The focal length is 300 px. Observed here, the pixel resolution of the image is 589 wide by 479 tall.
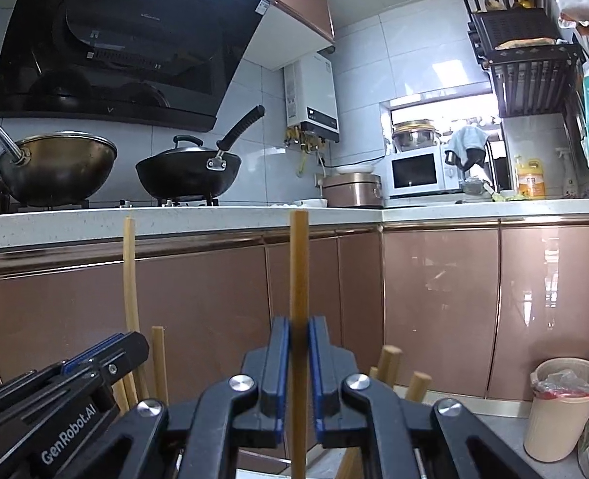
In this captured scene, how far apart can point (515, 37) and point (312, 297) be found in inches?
47.34

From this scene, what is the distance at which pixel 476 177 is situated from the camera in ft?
3.966

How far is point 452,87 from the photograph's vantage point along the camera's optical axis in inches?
51.71

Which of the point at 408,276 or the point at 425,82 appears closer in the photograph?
the point at 408,276

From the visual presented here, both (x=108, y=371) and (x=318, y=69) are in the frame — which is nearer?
(x=108, y=371)

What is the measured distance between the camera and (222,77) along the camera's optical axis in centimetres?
99.4

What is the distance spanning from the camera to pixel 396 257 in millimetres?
1056

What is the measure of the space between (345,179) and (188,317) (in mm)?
1153

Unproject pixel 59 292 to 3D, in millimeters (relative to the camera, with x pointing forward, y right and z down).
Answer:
(324, -334, 74)

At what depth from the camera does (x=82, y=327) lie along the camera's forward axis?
346mm

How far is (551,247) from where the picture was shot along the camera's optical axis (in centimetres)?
67.8

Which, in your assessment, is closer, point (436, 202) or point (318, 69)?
point (436, 202)

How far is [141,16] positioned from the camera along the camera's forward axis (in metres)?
0.629

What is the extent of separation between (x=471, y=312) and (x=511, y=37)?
3.441 ft

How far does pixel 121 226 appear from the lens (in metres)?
0.399

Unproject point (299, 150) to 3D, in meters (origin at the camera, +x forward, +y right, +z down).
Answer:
(1.618, 0.026, -0.496)

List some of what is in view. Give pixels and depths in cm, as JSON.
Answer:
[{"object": "copper cabinet doors", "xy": [215, 306], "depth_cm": 53.7}, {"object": "countertop", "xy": [205, 218], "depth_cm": 51.8}]

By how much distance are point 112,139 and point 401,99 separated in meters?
1.479
